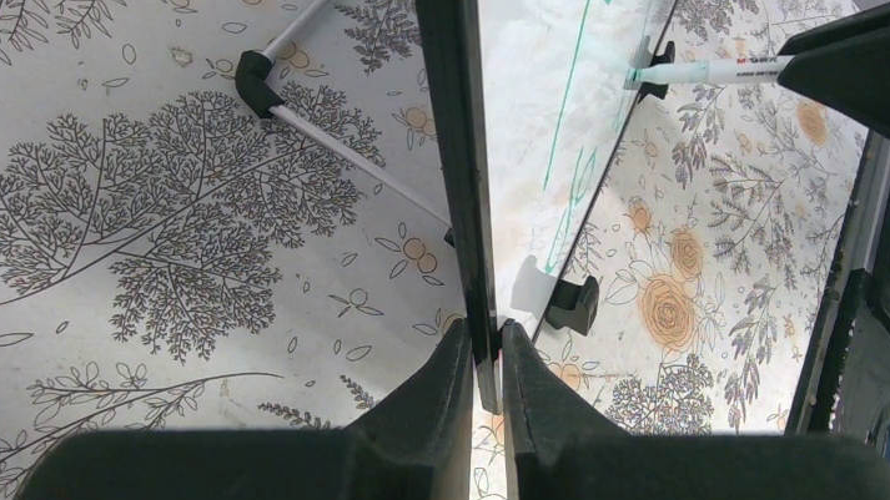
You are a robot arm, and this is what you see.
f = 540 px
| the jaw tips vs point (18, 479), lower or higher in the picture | higher |
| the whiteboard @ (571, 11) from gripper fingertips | 8.3 cm |
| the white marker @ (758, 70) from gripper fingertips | 15.7 cm |
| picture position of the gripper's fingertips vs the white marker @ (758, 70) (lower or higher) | lower |
